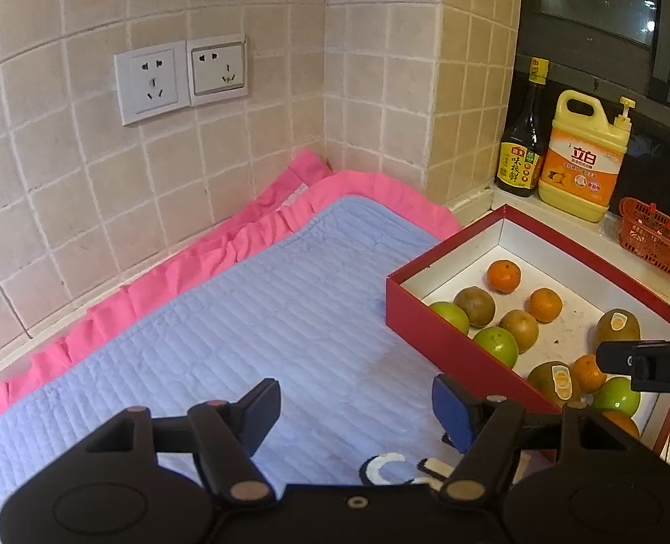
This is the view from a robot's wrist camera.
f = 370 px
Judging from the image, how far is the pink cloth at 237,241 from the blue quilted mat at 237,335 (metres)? 0.153 metres
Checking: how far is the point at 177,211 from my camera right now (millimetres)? 444 millimetres
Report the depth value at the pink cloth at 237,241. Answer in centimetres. 47.9 centimetres
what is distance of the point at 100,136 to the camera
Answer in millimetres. 325 millimetres
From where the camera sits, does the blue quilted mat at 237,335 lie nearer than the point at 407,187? yes
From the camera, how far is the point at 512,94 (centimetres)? 56.3 centimetres
